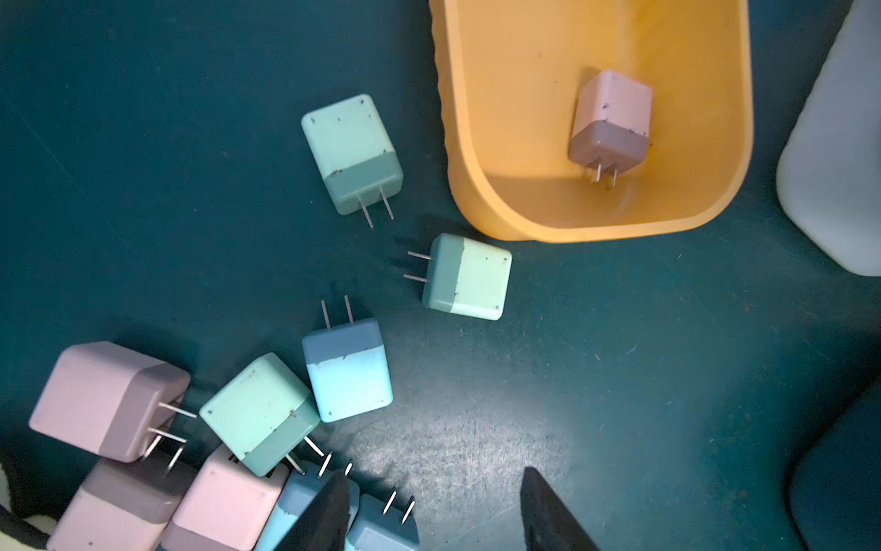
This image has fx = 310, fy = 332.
> Measured from the gripper's fingertips, which is farther: the yellow plastic tub at column 521, row 52 or the light teal plug at column 350, row 144?
The yellow plastic tub.
> Find the yellow plastic tub at column 521, row 52 in the image. Is the pastel pink plug at column 227, row 503 to the right or left of it?
Left.
> The gripper should line up with the pastel pink plug at column 227, row 503. Does that mean moving down or up in the image?
Down.
